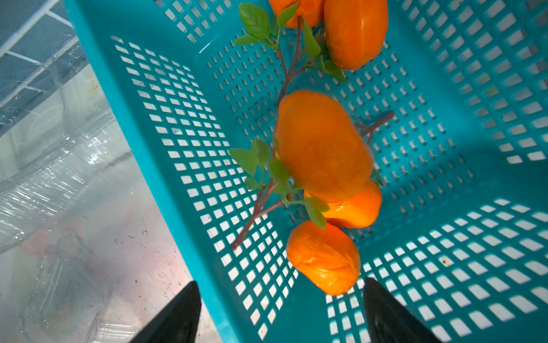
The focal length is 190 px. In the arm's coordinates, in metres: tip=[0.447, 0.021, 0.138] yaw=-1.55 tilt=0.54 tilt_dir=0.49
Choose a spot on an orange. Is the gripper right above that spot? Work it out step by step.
Orange: pixel (322, 251)
Going straight down, the gripper lands at: (295, 248)
Offset right in the picture ≈ 0.020 m
Offset up in the picture ≈ 0.001 m
Picture right, in the arm's axes = (cos(yaw), sin(yaw)) = (cos(-1.55), sin(-1.55)) = (0.021, -1.000)
Picture up, in the arm's axes = (-sin(yaw), cos(yaw)) = (1.000, 0.021)
Move = offset right × picture right + offset up × picture up = 0.020 × (0.021, -1.000) + 0.001 × (1.000, 0.021) = (0.001, -0.020) m
Goal = tip + move = (0.447, 0.021) + (0.001, -0.020) = (0.448, 0.001) m
Distance to move = √(0.001² + (-0.020)²) = 0.02002 m
Lined up (within 0.02 m)? 0.02002 ≥ 0.02, so no
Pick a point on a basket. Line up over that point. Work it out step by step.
Basket: pixel (455, 250)
Going straight down, the gripper lands at: (295, 248)
Offset right in the picture ≈ 0.118 m
Offset up in the picture ≈ 0.000 m
Picture right, in the arm's axes = (cos(yaw), sin(yaw)) = (cos(-1.55), sin(-1.55)) = (0.021, -1.000)
Picture up, in the arm's axes = (-sin(yaw), cos(yaw)) = (1.000, 0.021)
Move = offset right × picture right + offset up × picture up = 0.118 × (0.021, -1.000) + 0.000 × (1.000, 0.021) = (0.002, -0.118) m
Goal = tip + move = (0.447, 0.021) + (0.002, -0.118) = (0.449, -0.097) m
Distance to move = √(0.002² + (-0.118)²) = 0.118 m
Lined up to begin with (within 0.02 m)? 0.118 ≥ 0.02, so no
